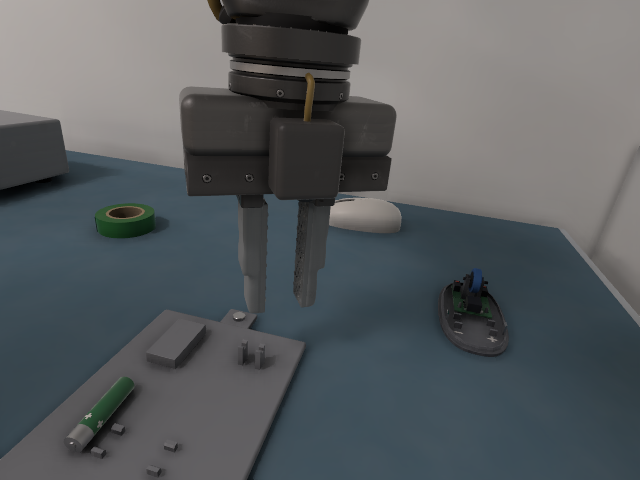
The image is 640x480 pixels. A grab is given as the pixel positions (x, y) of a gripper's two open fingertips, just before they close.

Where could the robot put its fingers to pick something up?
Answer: [[149, 337], [207, 352]]

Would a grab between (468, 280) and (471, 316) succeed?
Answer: Yes

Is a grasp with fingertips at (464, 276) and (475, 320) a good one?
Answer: Yes

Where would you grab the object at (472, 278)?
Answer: [[444, 285], [496, 297]]

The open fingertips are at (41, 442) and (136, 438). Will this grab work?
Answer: Yes

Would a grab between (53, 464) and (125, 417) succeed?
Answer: No

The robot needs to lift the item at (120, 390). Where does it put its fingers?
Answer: [[64, 417], [137, 418]]

